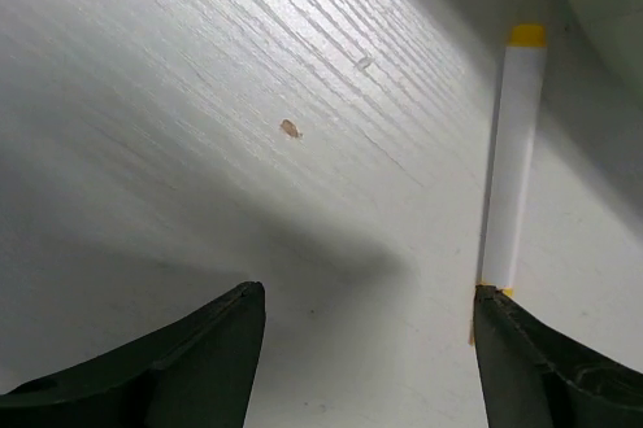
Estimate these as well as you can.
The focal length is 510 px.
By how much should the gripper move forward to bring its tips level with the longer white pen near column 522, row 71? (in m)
0.064 metres
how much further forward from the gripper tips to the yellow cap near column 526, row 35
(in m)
0.070 metres
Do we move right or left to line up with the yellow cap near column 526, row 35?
right
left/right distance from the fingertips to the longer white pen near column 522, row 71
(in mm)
49 millimetres right
